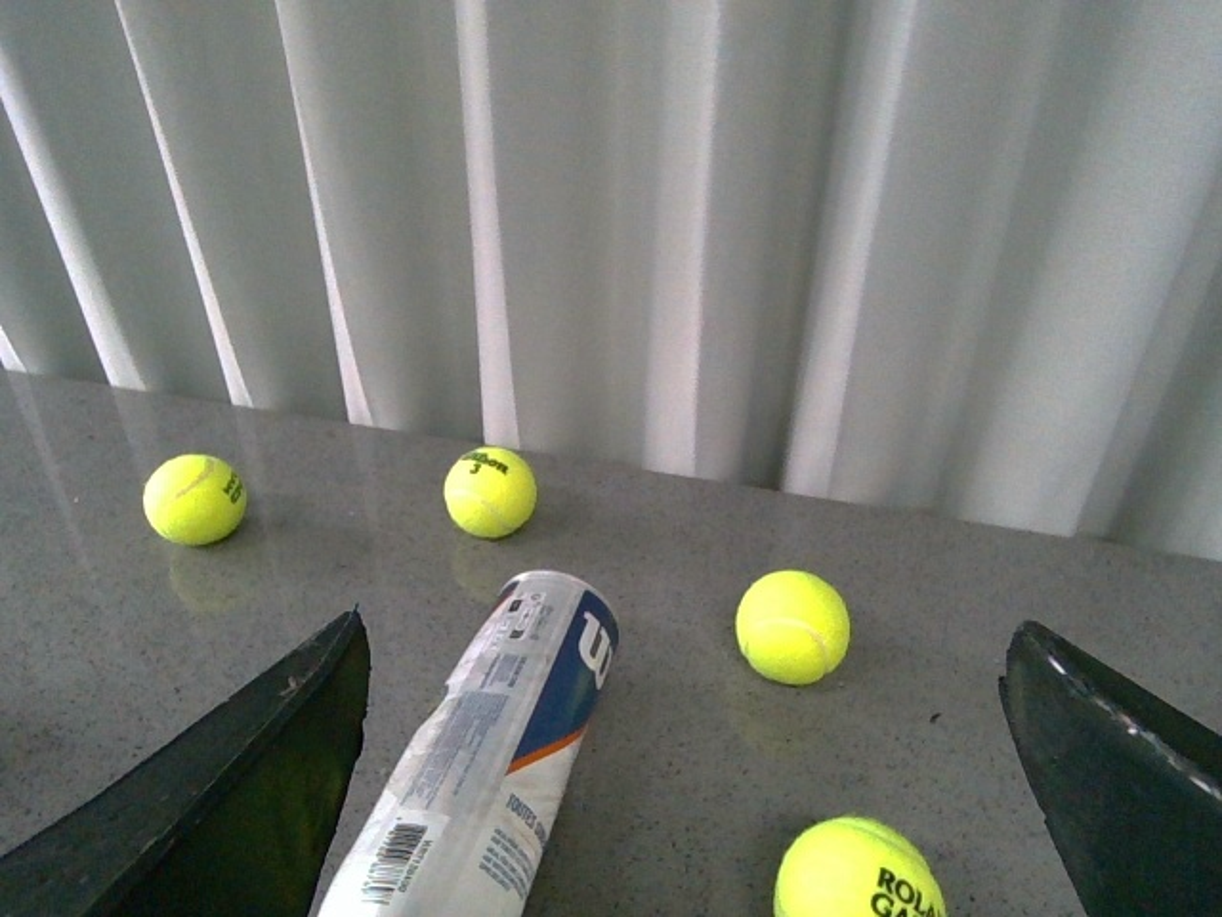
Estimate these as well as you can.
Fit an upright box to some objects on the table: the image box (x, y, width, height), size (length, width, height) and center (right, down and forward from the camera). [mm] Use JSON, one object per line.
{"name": "yellow tennis ball", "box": [735, 569, 115, 117], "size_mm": [62, 42, 63], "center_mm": [106, 111, 453]}

